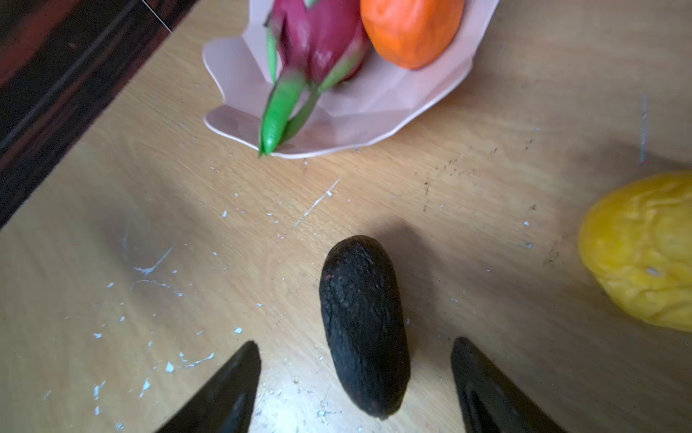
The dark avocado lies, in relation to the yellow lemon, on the left side of it in the image.
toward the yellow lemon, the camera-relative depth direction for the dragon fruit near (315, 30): closer
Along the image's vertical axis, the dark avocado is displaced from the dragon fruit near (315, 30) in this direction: down.
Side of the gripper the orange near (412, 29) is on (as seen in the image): right
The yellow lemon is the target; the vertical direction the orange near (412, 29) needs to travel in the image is down.
